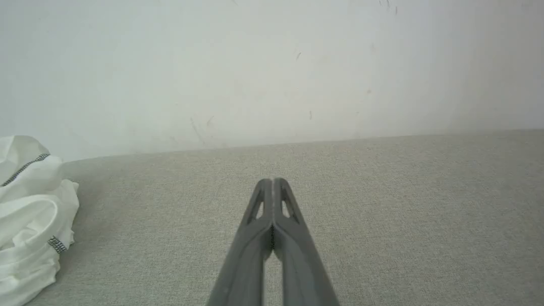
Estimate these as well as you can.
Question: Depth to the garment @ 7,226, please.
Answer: 21.3 cm

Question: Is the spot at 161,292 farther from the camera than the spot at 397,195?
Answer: no

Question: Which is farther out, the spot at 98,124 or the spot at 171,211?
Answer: the spot at 98,124

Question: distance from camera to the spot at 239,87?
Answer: 51.7 cm

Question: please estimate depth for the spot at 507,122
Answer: 57.9 cm

